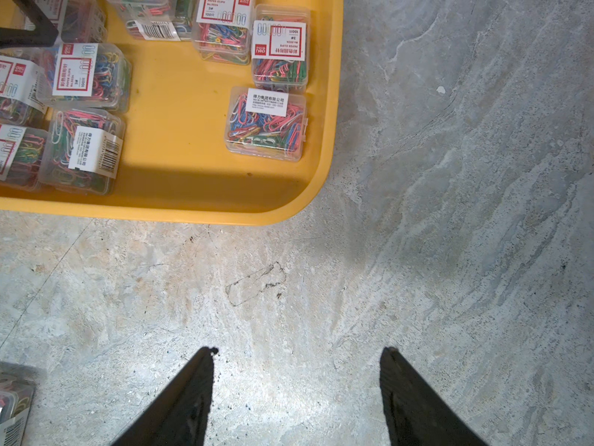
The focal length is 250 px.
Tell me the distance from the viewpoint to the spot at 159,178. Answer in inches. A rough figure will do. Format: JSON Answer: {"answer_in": 9}
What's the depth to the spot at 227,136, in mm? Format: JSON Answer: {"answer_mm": 219}
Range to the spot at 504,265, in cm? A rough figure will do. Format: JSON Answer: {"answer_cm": 24}
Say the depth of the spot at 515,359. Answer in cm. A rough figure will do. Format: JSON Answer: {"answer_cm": 23}
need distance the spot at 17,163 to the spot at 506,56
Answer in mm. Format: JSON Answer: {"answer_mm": 474}
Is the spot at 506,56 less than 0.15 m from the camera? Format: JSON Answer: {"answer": false}
